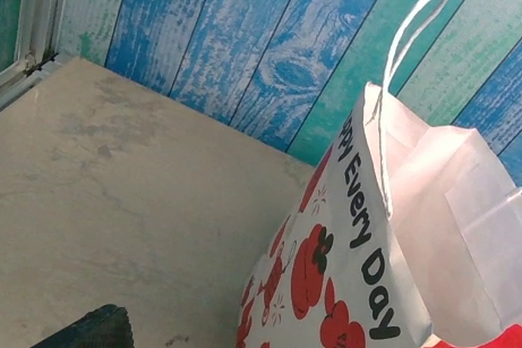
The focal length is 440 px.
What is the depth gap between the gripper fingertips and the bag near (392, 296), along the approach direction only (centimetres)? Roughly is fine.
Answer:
7 centimeters.
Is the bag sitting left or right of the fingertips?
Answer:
Right.
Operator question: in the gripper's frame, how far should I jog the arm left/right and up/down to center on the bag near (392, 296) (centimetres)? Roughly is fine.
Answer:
Right 3 centimeters; down 6 centimeters.
